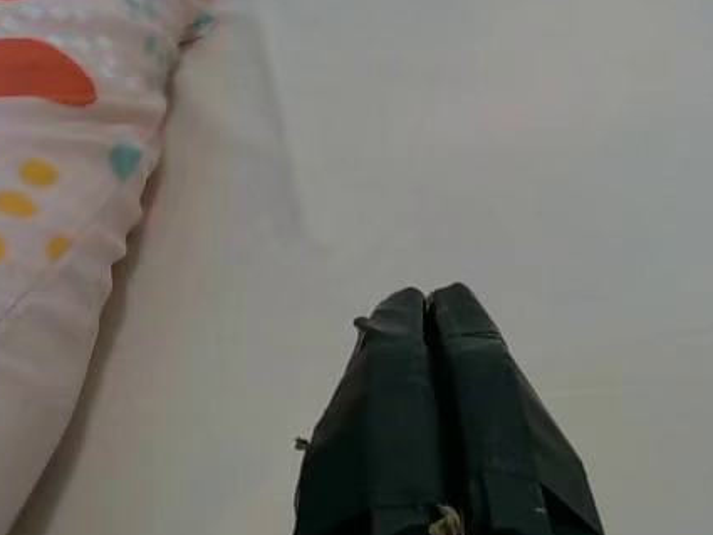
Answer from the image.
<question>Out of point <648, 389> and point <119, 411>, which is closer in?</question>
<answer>point <648, 389></answer>
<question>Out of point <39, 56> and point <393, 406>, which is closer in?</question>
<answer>point <393, 406></answer>
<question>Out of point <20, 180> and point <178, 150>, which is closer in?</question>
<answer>point <20, 180></answer>
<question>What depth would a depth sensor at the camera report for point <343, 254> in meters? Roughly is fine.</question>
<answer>0.31</answer>
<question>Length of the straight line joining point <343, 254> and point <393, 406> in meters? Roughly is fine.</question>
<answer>0.23</answer>
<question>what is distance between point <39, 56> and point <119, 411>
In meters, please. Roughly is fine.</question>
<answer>0.17</answer>
